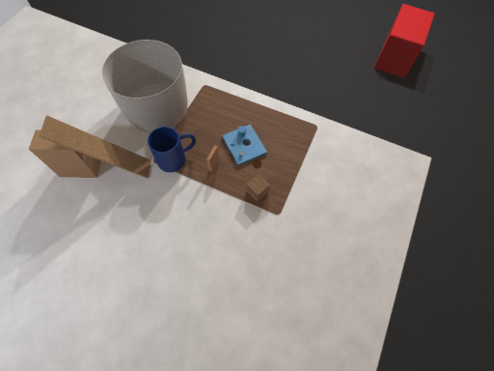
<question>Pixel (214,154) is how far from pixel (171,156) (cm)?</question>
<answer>10 cm</answer>
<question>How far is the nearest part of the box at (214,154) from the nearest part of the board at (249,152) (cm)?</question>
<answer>3 cm</answer>
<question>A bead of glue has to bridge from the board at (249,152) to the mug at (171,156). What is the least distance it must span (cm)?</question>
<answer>8 cm</answer>
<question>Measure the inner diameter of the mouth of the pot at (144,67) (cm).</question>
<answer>18 cm</answer>
